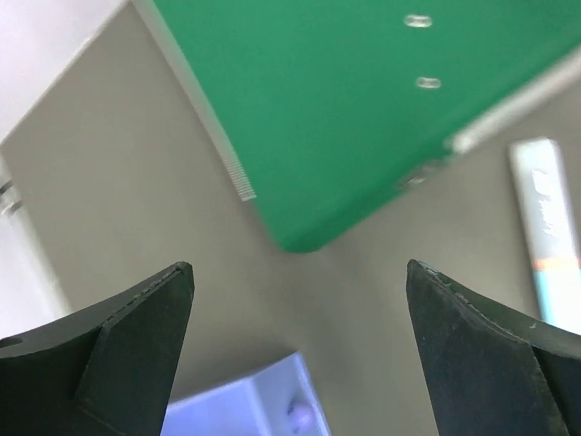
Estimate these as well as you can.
### the depth at the surface at (96, 350), in centimetres? Number only.
8

### Give me the depth of the surface at (95, 130). Give it in centimetres. Number only.
38

### Tell me how far it is between the surface at (373, 379) and the surface at (95, 130). Give it in centimetres. Number only.
34

### Say the depth of the surface at (373, 379). Give it in centimetres. Number only.
27

### Estimate the distance from the camera to the surface at (249, 136). Give it in centimetres. Number only.
23

### Depth estimate for the surface at (52, 78), please. Give it in centimetres. Number only.
40

### Verify: the surface at (438, 18) has smaller depth from the camera than the surface at (201, 405). Write 1 for yes and 0 for no.
1

### How far does the surface at (249, 136) sit from the surface at (52, 78), in centimetres? Number only.
29

